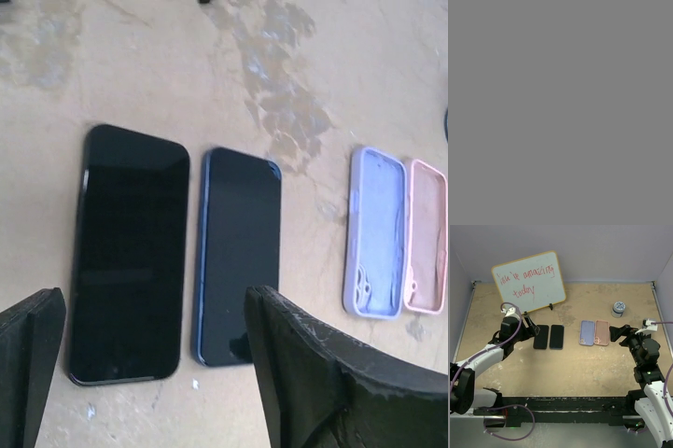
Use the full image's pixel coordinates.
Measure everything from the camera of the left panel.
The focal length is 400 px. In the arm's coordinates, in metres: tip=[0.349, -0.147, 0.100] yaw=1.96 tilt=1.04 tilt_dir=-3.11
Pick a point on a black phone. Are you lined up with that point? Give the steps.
Black phone: pixel (129, 253)
Spot straight below the gripper: (83, 287)
Gap right in the picture ≈ 0.026 m
Gap up in the picture ≈ 0.019 m
Picture right, in the arm's axes = (cos(yaw), sin(yaw)) = (cos(1.96), sin(1.96)) = (-0.379, 0.925)
Picture up, in the arm's axes = (-sin(yaw), cos(yaw)) = (-0.925, -0.379)
Move = gap right · picture right + gap up · picture up = 0.026 · (-0.379, 0.925) + 0.019 · (-0.925, -0.379) = (-0.027, 0.017) m
Target = tip + move = (0.349, -0.147) + (-0.027, 0.017) = (0.322, -0.130) m
Length of the move = √((-0.027)² + 0.017²) = 0.032 m
Lined up (within 0.02 m)? 0.032 ≥ 0.02, so no
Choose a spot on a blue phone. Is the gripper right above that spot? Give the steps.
Blue phone: pixel (239, 254)
Spot straight below the gripper: (83, 287)
Gap right in the picture ≈ 0.108 m
Gap up in the picture ≈ 0.021 m
Picture right, in the arm's axes = (cos(yaw), sin(yaw)) = (cos(1.96), sin(1.96)) = (-0.379, 0.925)
Picture up, in the arm's axes = (-sin(yaw), cos(yaw)) = (-0.925, -0.379)
Move = gap right · picture right + gap up · picture up = 0.108 · (-0.379, 0.925) + 0.021 · (-0.925, -0.379) = (-0.060, 0.092) m
Target = tip + move = (0.349, -0.147) + (-0.060, 0.092) = (0.289, -0.055) m
Length of the move = √((-0.060)² + 0.092²) = 0.110 m
Lined up (within 0.02 m)? 0.110 ≥ 0.02, so no
